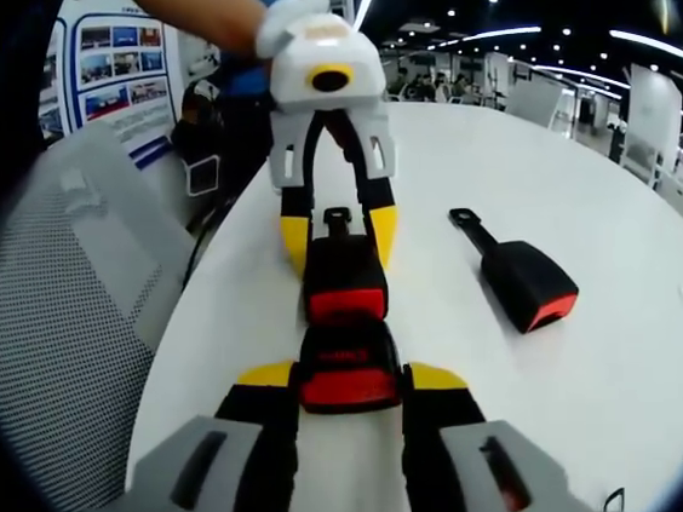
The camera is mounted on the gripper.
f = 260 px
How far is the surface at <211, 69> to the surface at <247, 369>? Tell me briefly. roughly 2.64 m
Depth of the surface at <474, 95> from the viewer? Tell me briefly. 4.38 m from the camera.
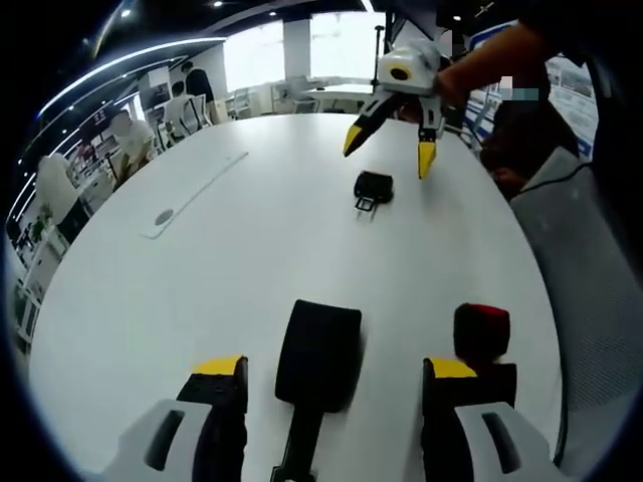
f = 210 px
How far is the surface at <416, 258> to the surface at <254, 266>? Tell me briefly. roughly 0.17 m
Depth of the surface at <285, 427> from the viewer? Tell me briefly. 0.11 m from the camera.
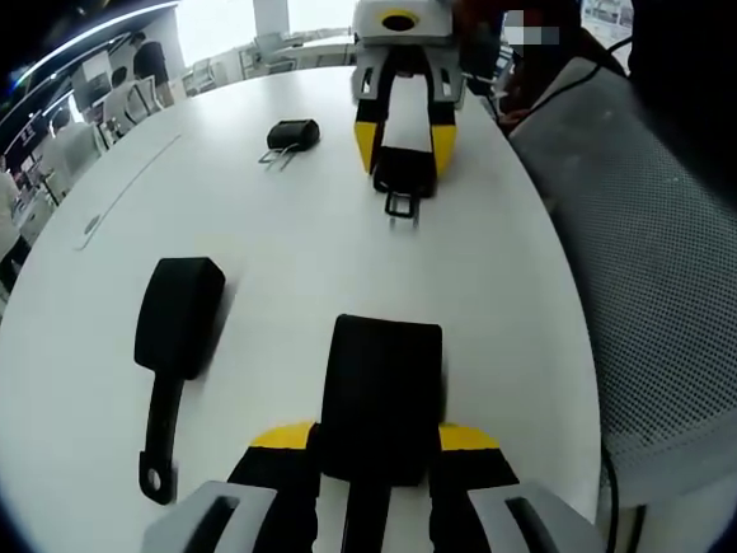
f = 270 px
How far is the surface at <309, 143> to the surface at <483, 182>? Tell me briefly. roughly 0.19 m
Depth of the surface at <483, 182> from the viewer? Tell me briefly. 0.24 m from the camera.
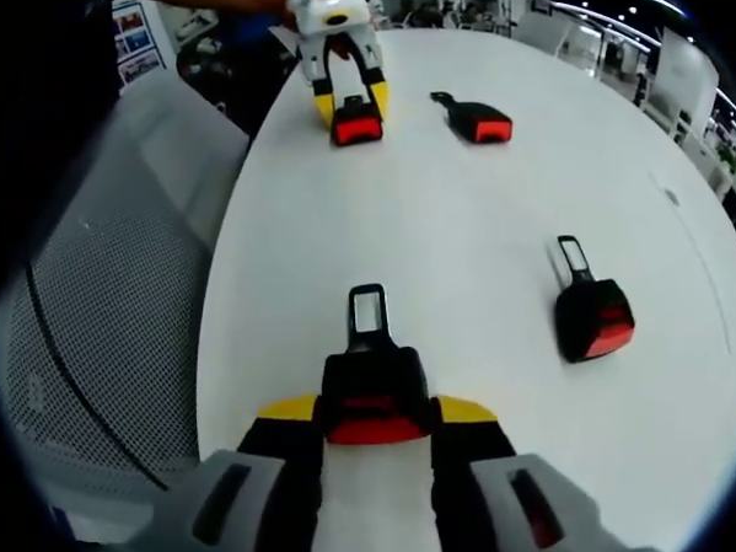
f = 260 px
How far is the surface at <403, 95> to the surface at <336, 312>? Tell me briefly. roughly 0.34 m
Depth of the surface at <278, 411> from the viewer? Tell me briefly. 0.09 m from the camera.
